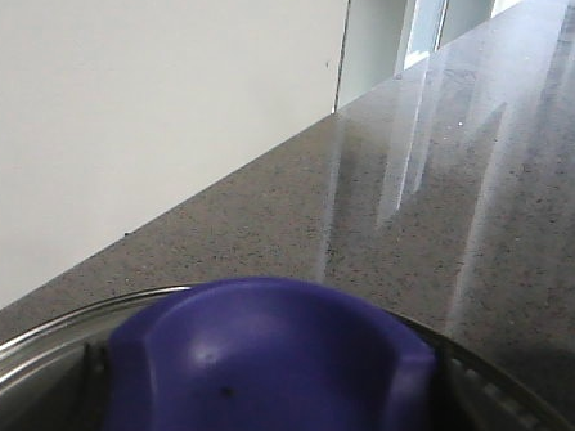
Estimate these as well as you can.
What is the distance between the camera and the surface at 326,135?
0.678 metres
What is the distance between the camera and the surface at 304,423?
0.102 metres
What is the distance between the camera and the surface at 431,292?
0.459 metres
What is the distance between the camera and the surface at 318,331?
0.113 metres
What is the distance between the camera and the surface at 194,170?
0.530 metres
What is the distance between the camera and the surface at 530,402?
0.168 metres
